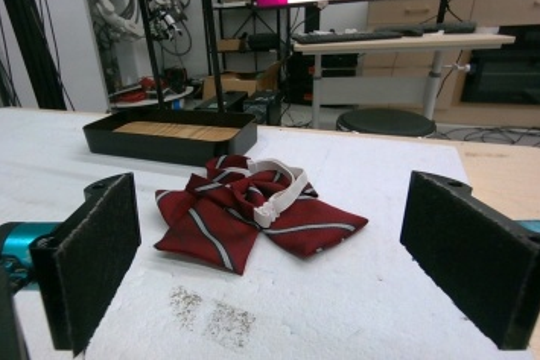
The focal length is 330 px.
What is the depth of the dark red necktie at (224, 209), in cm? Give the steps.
Physical span ≈ 14.1 cm
Opposite edges: (158, 189), (336, 244)
Apparent span = sqrt((336 - 158)^2 + (244 - 189)^2) = 186 px
Distance from the camera = focal length * physical span / apparent span = 330 * 14.1 / 186 = 25.0 cm
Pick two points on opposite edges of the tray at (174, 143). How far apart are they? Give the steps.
Physical span ≈ 20.1 cm
Opposite edges: (84, 132), (255, 140)
Apparent span = sqrt((255 - 84)^2 + (140 - 132)^2) = 171 px
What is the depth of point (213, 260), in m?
0.208
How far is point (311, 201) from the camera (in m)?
0.253
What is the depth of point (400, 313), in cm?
16.9
